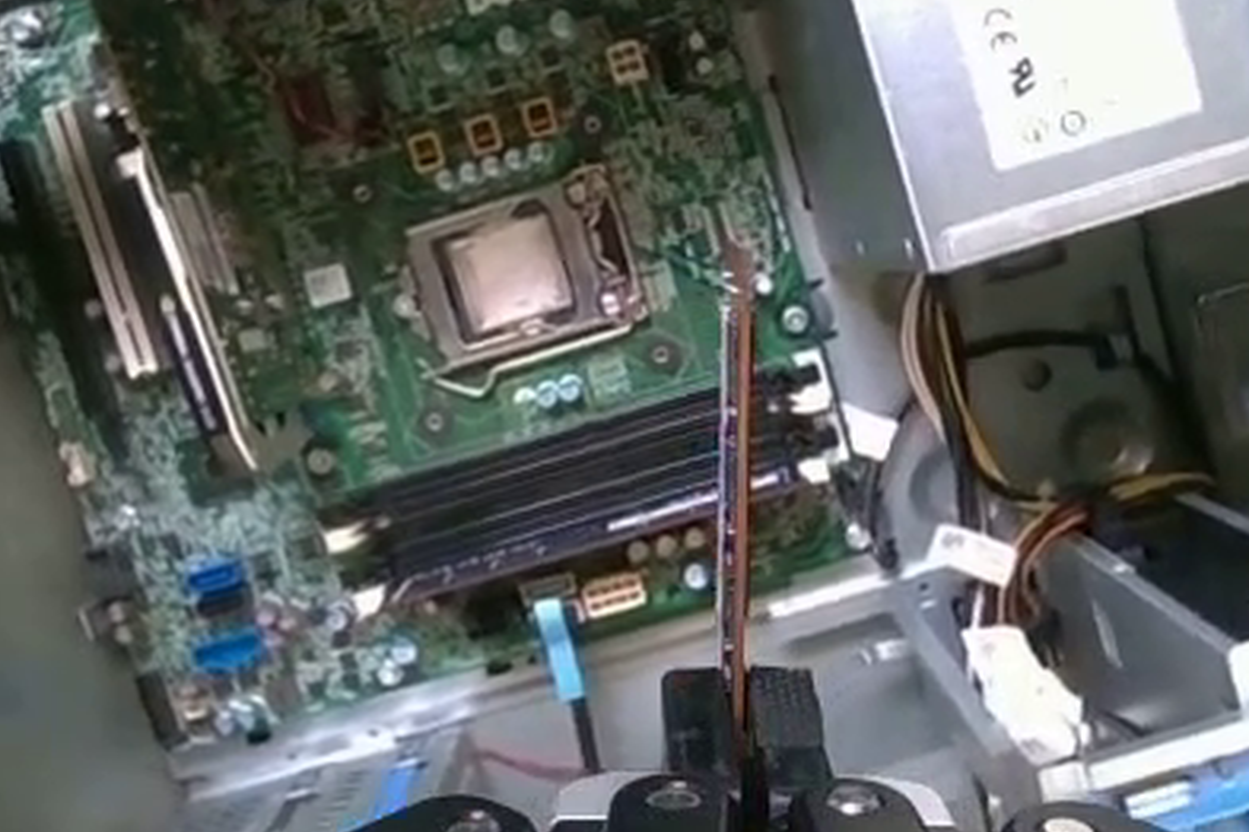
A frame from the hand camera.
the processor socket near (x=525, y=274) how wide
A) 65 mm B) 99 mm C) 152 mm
A
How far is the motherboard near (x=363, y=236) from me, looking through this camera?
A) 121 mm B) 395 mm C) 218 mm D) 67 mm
B
